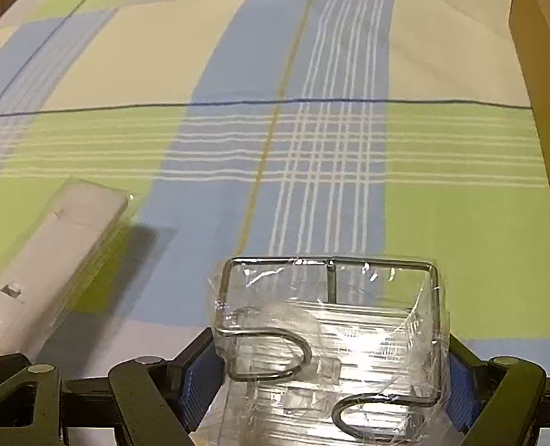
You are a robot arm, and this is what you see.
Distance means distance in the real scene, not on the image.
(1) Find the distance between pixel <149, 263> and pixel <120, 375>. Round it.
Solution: ~18 cm
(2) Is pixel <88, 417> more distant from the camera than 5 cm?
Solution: yes
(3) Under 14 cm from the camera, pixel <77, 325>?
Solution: no
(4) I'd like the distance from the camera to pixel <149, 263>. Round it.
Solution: ~26 cm
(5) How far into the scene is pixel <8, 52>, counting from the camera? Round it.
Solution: ~47 cm
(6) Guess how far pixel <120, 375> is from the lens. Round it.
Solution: ~9 cm
